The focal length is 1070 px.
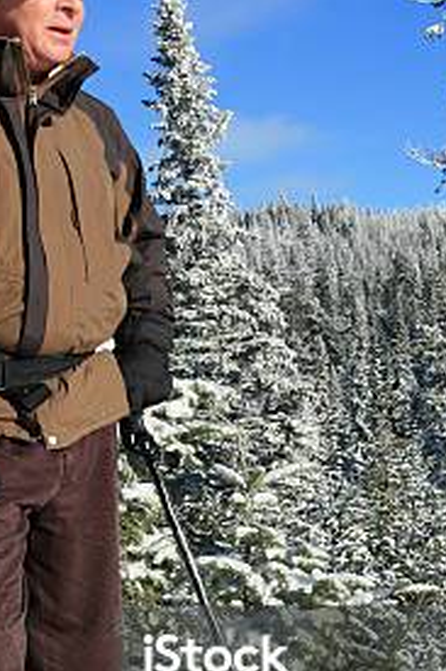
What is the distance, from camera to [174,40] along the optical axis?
71.7 ft

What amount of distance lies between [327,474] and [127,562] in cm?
2849

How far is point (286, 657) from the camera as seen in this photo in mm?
5950

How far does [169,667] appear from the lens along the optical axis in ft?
18.2

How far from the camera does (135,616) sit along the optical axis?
211 inches

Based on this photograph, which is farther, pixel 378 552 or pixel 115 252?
pixel 378 552

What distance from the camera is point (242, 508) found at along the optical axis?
6166mm

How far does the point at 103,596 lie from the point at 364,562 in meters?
15.6

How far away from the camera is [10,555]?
107 inches

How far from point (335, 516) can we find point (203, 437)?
2194 cm

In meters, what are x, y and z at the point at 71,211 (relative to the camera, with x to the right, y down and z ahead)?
(-0.40, -0.33, 2.91)

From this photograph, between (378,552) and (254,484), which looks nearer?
(254,484)

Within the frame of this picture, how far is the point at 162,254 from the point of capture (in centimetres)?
339

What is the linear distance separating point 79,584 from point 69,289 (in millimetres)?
822

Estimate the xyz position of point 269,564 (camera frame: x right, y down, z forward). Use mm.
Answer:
(254, 1256, 5791)

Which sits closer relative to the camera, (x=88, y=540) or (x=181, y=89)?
(x=88, y=540)

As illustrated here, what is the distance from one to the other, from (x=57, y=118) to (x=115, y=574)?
4.21 feet

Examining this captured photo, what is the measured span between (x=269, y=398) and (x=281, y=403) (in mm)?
567

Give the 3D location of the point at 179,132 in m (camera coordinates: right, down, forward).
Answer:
(-0.84, -3.84, 20.91)

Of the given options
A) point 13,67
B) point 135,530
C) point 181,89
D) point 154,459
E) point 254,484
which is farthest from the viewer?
point 181,89

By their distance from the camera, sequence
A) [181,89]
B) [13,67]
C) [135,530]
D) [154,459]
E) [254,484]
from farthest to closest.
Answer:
[181,89], [254,484], [135,530], [154,459], [13,67]

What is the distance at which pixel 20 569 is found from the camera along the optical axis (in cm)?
277

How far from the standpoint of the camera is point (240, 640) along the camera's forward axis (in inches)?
229
